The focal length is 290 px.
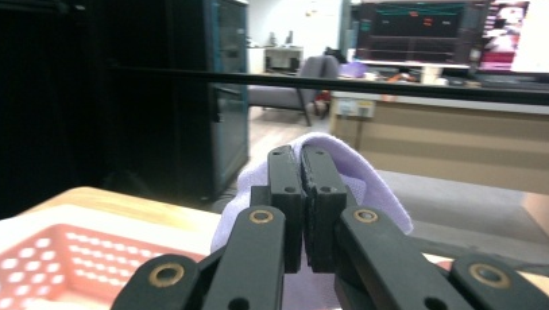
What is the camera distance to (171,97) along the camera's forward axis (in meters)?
1.282

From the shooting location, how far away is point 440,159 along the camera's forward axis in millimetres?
1336

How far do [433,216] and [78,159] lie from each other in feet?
6.046

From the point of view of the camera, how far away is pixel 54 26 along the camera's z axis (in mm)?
1102

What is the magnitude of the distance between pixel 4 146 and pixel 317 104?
3040 millimetres

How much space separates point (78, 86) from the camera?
124.4 centimetres

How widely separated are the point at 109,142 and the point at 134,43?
463mm

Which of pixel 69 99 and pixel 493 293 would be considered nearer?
pixel 493 293

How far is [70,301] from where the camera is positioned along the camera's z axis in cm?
29.5

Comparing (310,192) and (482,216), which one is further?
(482,216)

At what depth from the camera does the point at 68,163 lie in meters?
1.253

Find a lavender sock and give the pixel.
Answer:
(366, 182)

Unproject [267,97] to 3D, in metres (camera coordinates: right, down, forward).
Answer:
(-0.072, -0.619, 3.172)

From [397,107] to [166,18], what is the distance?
41.17 inches

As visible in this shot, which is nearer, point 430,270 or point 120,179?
point 430,270

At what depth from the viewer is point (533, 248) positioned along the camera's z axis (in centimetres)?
139.7

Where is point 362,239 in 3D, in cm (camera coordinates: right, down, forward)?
(1.9, 1.9, 6.4)

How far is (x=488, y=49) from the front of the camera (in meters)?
1.439
